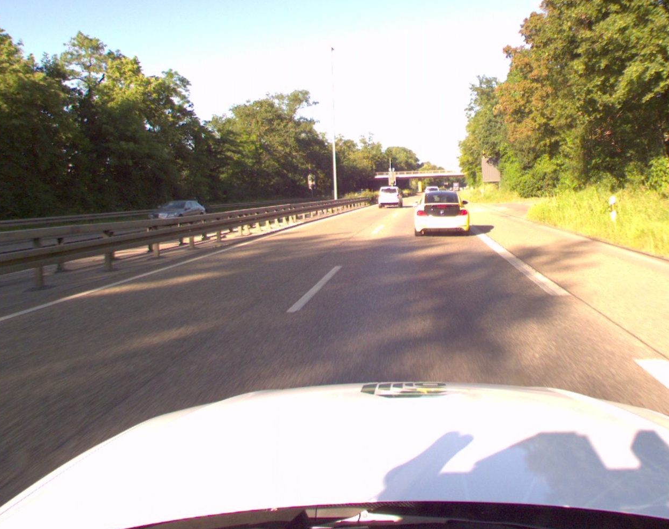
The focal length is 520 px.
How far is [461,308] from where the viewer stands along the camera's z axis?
263 inches

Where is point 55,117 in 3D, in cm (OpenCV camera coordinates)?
(-1560, -835, 3065)

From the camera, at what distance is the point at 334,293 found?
800cm

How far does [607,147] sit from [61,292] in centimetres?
2275

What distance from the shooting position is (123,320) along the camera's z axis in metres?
6.89

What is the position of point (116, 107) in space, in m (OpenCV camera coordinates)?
(-17.05, -12.45, 42.26)

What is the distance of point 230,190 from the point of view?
63.6 metres

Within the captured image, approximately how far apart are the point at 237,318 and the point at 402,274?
3.70 metres

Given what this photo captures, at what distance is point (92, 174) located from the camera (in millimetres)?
38034

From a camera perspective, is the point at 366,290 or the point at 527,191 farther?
the point at 527,191

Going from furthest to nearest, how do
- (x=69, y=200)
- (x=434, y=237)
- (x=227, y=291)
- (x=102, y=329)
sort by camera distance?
(x=69, y=200)
(x=434, y=237)
(x=227, y=291)
(x=102, y=329)

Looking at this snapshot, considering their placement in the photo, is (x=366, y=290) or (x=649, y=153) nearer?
(x=366, y=290)

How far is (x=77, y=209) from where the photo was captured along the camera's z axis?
121ft

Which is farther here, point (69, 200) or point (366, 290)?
point (69, 200)

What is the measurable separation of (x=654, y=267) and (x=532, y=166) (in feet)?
117

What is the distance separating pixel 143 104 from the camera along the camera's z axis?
154ft

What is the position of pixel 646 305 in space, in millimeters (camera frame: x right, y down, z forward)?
(3984, 526, 6329)

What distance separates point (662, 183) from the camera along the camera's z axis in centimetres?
1644

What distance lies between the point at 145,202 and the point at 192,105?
1498 centimetres

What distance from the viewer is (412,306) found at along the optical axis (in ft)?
22.9

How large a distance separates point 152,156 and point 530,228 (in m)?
31.6

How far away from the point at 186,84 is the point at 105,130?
17.5m

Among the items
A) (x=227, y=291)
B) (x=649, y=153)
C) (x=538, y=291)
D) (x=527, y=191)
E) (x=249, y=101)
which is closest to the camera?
(x=538, y=291)
